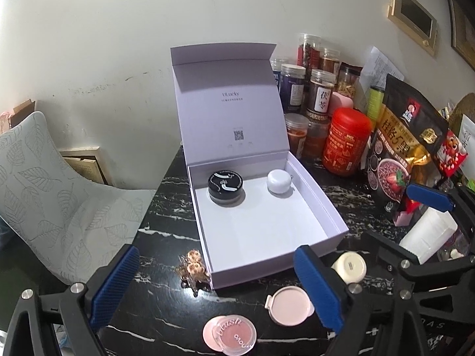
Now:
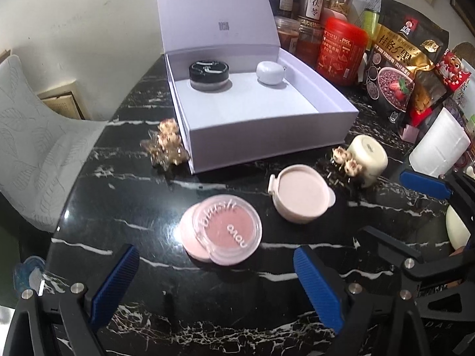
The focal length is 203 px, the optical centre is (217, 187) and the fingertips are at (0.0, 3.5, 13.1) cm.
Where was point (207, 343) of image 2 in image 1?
out of view
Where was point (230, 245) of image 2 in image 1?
[235, 346]
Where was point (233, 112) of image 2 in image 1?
[246, 233]
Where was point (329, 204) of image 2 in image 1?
[308, 315]
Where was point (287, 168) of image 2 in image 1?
[281, 289]
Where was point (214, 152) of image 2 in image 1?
[228, 277]
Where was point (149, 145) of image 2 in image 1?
[179, 268]
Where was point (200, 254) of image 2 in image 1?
[216, 348]
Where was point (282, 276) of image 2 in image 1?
out of view
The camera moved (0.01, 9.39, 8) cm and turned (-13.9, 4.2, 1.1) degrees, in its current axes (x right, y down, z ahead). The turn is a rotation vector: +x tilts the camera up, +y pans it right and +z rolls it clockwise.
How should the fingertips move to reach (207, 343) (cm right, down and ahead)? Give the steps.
In image 1: out of view, so can't triangulate
Estimated depth ~ 12.6 cm
Right of the camera ~ -0.8 cm
Down from the camera ~ 12.4 cm
Offset = (right, down, depth) - fingertips = (-0.8, 12.4, 12.6) - (0.0, 3.5, 13.1) = (-0.8, 8.9, -0.5) cm
Between the fingers? no
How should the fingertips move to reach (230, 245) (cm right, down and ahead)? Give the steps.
In image 1: (235, 346)
Lens distortion: too large to triangulate
Estimated depth ~ 14.3 cm
Right of the camera ~ 0.9 cm
Down from the camera ~ 4.3 cm
Offset = (right, down, depth) - fingertips = (0.9, 4.3, 14.3) - (0.0, 3.5, 13.1) = (0.9, 0.8, 1.2) cm
Between the fingers? maybe
